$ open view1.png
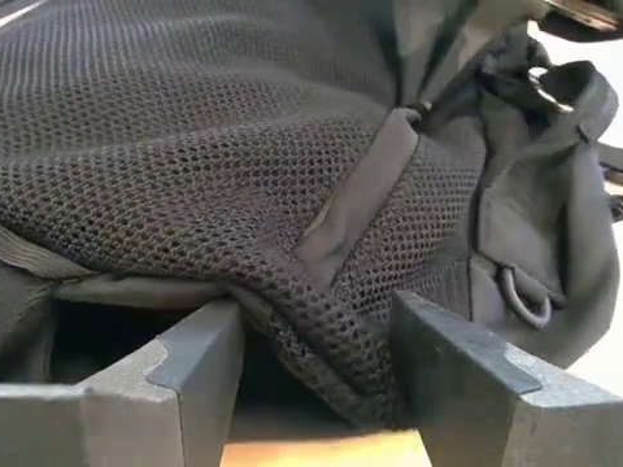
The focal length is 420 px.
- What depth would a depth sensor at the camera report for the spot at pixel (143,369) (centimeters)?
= 6.2
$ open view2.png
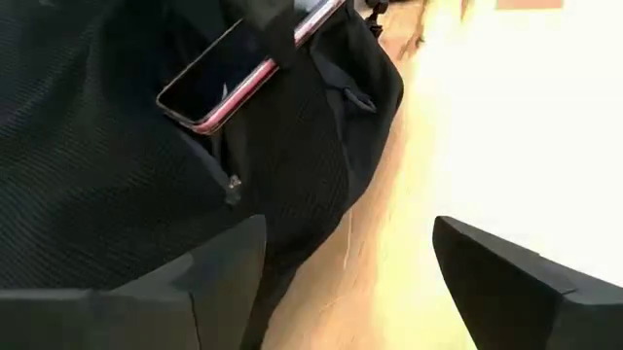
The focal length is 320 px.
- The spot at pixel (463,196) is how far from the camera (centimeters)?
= 20.4
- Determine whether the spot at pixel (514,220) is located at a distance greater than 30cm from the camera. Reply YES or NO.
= NO
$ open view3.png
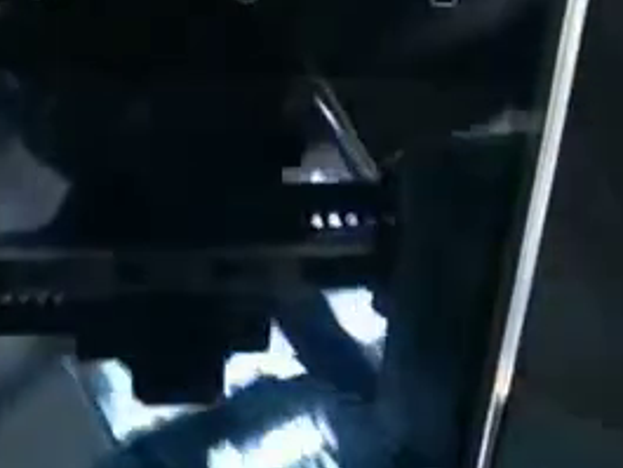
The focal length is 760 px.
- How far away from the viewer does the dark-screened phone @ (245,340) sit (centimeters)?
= 9.3
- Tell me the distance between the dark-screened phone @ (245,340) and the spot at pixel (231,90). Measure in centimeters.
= 2.9
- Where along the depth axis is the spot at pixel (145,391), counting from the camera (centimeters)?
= 9.1
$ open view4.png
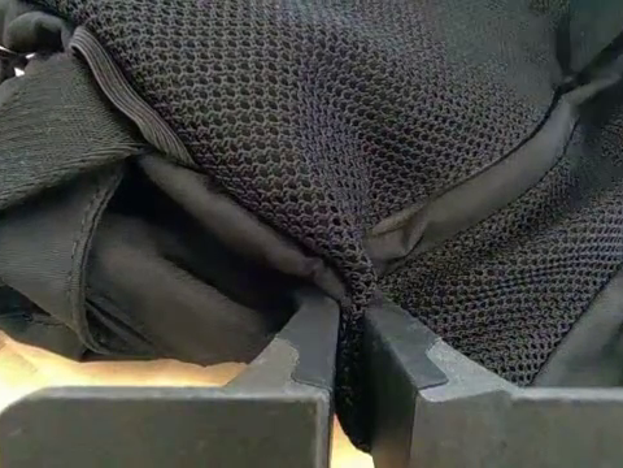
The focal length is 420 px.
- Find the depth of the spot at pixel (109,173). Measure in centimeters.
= 9.7
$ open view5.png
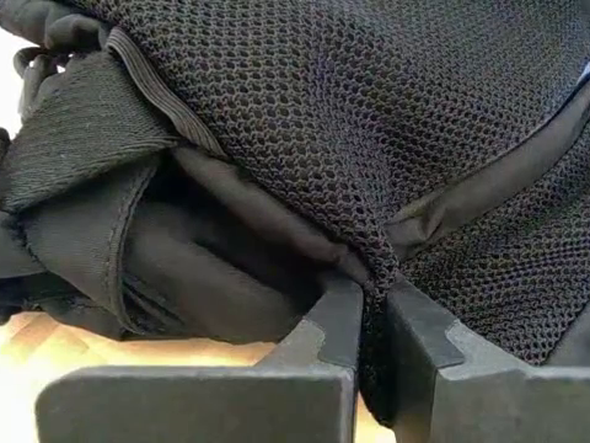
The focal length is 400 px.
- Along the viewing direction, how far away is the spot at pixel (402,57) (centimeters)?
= 10.7
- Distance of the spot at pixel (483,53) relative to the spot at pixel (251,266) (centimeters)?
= 9.6
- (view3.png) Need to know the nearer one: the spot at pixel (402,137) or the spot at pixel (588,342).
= spot at pixel (402,137)
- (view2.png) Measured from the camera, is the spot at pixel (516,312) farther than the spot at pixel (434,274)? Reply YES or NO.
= NO
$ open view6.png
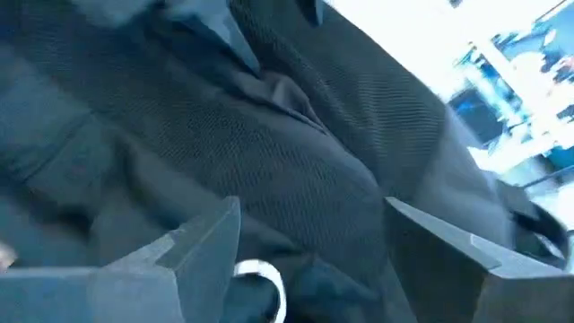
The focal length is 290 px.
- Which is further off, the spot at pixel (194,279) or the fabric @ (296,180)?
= fabric @ (296,180)
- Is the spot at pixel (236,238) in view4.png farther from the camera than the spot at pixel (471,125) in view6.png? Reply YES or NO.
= NO
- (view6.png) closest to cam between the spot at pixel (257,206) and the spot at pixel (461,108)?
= spot at pixel (257,206)
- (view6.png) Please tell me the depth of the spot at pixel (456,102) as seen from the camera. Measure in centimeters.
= 278.3
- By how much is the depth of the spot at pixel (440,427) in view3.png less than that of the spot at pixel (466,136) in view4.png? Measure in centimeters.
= 2.1
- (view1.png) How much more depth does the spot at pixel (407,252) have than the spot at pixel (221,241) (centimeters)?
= 2.6
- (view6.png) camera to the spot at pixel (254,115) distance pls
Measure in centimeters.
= 19.1
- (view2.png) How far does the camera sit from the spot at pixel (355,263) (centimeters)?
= 20.4
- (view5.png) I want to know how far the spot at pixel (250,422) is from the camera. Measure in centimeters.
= 3.6
